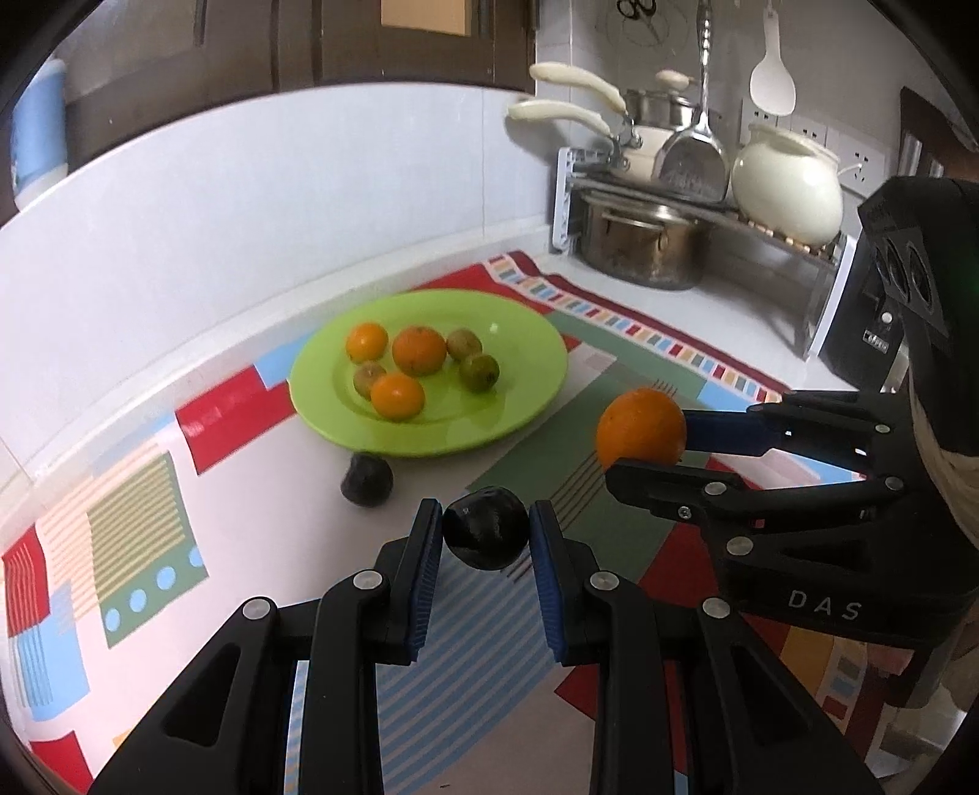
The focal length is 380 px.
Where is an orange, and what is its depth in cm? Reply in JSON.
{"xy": [640, 428], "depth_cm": 13.7}
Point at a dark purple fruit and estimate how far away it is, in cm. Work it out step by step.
Pixel: (486, 537)
Edge pixels: (450, 551), (525, 508)
Size in the image = sqrt((525 - 450)^2 + (551 - 508)^2) = 86 px
Real size ≈ 2.7 cm
Distance = focal length * real size / size in the image = 380 * 2.7 / 86 = 11.9 cm
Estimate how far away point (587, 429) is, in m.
0.248
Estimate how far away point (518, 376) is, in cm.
27.6
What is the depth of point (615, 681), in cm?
4.8
